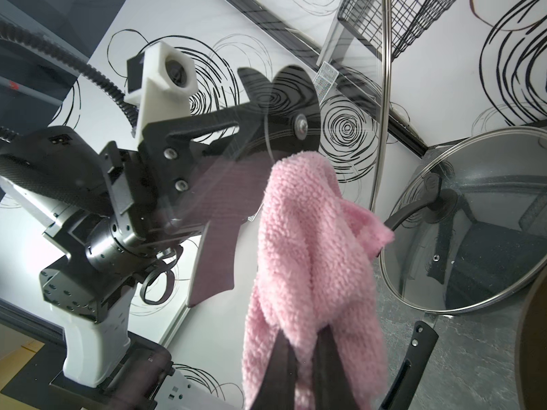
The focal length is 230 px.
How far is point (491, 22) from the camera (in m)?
0.376
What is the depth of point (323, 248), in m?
0.087
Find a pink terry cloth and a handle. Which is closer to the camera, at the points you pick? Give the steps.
Pink terry cloth: pixel (323, 238), depth ≈ 8.8 cm
Handle: pixel (414, 359), depth ≈ 29.9 cm
Depths: 8.8 < 29.9
Answer: pink terry cloth
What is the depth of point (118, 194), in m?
0.138
